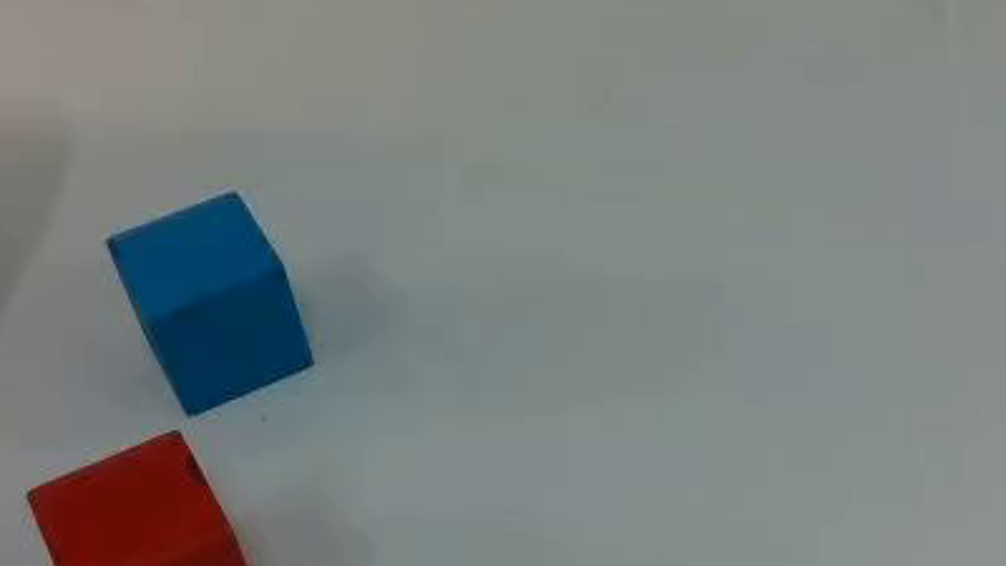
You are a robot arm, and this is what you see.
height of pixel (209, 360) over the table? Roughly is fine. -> 0.02 m
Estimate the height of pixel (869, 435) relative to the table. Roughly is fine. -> 0.00 m
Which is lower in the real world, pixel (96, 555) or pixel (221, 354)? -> pixel (221, 354)
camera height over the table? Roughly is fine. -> 0.39 m
